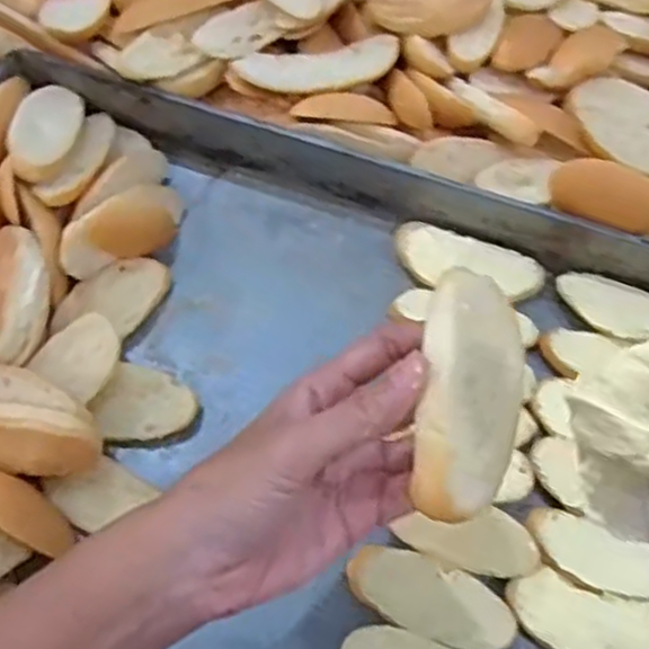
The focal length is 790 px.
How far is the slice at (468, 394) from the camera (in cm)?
29.7
